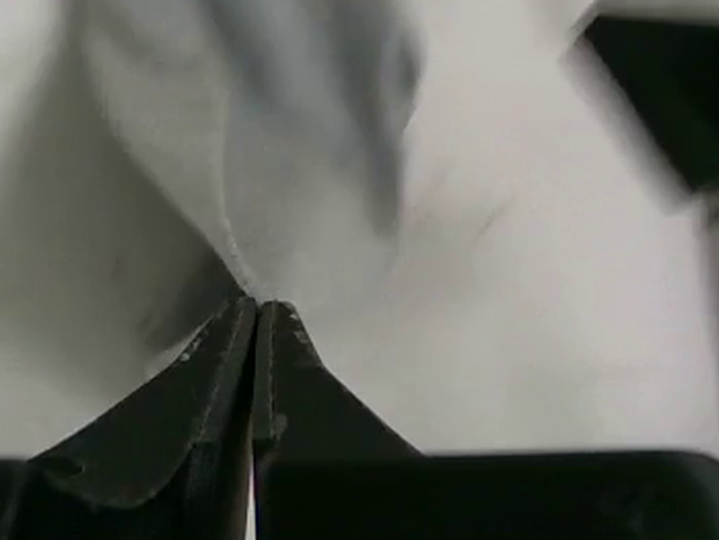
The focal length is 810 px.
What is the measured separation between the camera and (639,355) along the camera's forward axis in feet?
2.088

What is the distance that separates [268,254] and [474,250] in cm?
19.0

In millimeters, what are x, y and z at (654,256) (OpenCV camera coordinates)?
(236, -12, 673)

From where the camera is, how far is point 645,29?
0.961 ft

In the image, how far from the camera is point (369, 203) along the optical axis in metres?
0.405

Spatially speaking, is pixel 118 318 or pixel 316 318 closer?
pixel 118 318

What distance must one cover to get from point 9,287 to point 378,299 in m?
0.202

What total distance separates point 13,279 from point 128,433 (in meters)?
0.241

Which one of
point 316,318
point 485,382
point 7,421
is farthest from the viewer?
point 485,382

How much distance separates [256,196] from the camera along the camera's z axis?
35.0 centimetres

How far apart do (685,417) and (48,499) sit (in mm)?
705

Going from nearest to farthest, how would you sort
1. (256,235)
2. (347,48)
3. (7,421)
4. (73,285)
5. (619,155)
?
1. (7,421)
2. (73,285)
3. (256,235)
4. (347,48)
5. (619,155)

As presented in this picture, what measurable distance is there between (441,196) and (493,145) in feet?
0.229

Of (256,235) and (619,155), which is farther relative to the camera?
(619,155)

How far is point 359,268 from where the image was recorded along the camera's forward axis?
397 millimetres

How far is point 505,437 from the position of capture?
50.6 centimetres

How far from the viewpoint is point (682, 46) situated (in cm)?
28.9

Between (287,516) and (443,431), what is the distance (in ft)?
1.454

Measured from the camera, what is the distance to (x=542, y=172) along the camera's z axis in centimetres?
56.9

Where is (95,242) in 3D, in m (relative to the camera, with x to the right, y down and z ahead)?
(-0.109, -0.011, 0.324)

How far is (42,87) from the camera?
0.314m

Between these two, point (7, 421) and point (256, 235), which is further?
point (256, 235)

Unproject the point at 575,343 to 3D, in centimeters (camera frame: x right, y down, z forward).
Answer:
(14.8, 5.0, 57.4)
